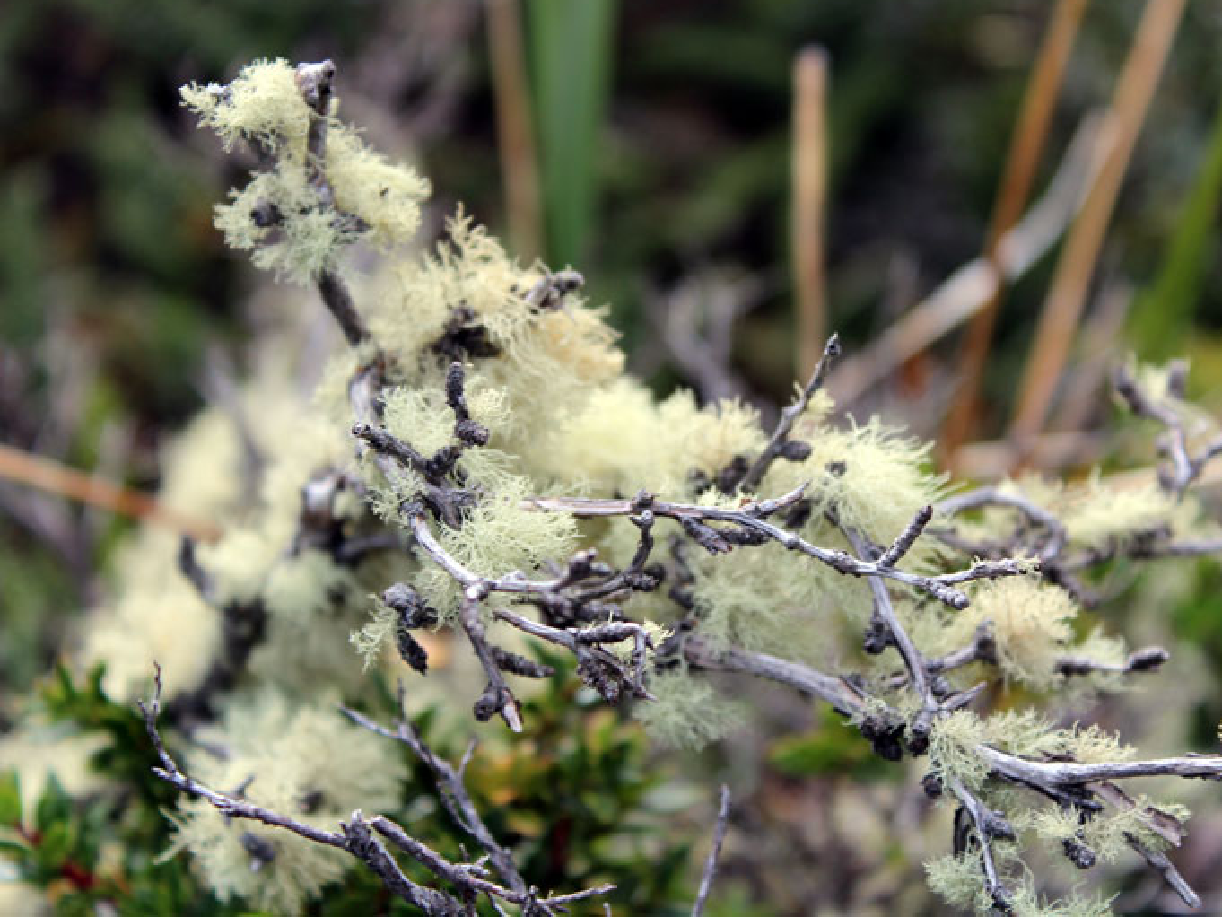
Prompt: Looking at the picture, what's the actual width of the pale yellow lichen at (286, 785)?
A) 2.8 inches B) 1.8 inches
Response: B

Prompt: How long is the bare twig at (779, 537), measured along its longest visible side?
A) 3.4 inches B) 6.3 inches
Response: A

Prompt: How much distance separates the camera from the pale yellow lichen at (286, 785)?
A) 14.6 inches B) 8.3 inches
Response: A

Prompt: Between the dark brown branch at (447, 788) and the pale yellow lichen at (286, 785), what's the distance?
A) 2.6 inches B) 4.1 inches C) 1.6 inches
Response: C

